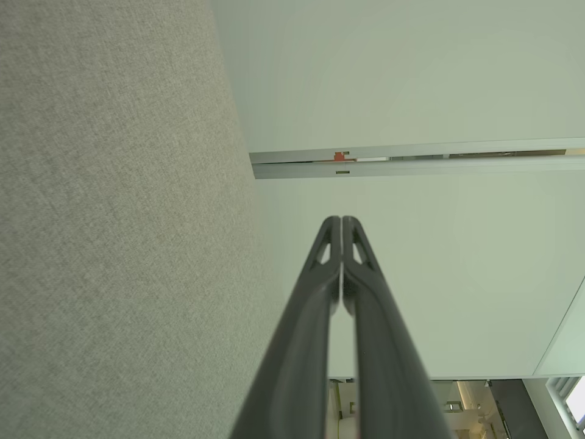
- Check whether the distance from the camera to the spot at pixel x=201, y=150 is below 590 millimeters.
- Yes.
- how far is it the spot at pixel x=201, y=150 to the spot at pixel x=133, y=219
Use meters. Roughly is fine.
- 0.11 meters.
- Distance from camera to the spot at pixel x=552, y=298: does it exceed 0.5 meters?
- Yes.
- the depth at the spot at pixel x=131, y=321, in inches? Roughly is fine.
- 8 inches.
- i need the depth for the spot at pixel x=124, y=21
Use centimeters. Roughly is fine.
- 20 centimeters.
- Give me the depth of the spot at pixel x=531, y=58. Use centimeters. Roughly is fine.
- 53 centimeters.
